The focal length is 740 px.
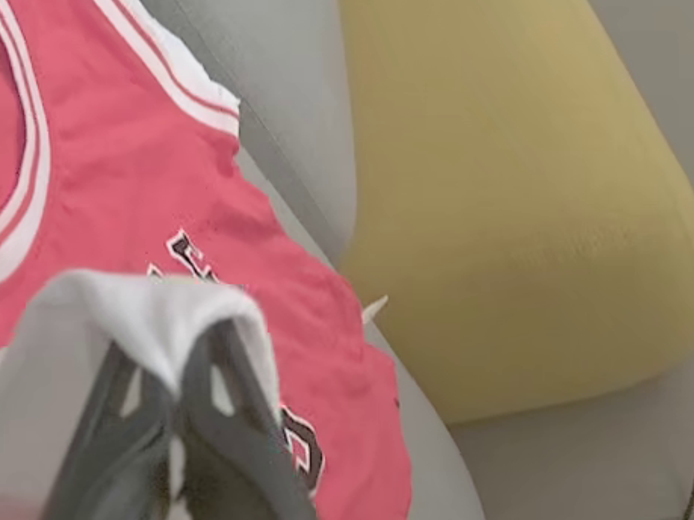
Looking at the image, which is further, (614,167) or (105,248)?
(614,167)

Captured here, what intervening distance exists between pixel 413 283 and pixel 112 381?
2.622ft

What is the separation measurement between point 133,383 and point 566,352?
2.959ft

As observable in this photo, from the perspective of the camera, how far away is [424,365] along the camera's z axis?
95.2 cm

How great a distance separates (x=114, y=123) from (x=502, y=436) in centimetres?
82.9

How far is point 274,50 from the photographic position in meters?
0.704

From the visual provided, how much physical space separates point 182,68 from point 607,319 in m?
0.662

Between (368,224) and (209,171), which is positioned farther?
(368,224)

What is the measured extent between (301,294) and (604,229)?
48.4cm

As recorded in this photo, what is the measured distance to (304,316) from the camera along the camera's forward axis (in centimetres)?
44.2

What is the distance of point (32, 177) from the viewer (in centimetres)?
24.6

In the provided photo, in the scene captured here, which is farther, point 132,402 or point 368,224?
point 368,224

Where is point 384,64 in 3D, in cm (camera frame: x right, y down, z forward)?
(5.4, -28.8, 110.0)

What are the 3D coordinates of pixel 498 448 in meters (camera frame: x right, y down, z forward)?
(0.184, 0.237, 1.025)

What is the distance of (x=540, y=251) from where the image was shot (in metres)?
0.846

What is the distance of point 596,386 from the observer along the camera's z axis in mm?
990

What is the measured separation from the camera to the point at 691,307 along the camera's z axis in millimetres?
920

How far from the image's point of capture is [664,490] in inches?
36.69

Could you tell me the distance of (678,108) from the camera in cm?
125.2

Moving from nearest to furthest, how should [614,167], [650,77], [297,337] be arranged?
[297,337] → [614,167] → [650,77]

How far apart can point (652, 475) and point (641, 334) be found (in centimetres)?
16.1

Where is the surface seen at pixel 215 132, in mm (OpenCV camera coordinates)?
(-70, -70, 394)

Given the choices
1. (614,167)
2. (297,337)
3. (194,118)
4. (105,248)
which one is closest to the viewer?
(105,248)
